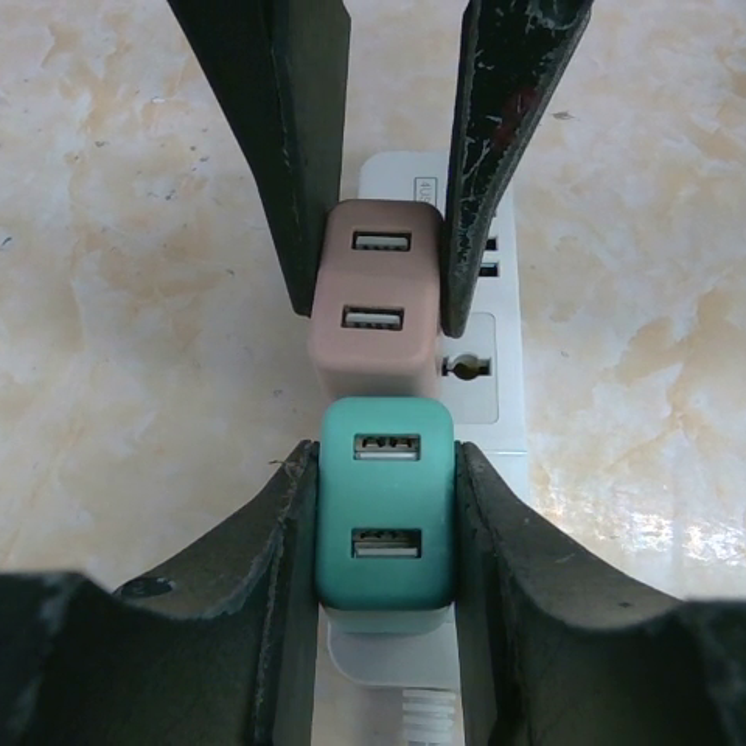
(1) fingertips—the white power strip at (412, 661) distance? Roughly is fine.
Solution: Approximately 6cm.
(2) Estimate depth: the teal plug at (384, 566). Roughly is fine.
Solution: Approximately 12cm.
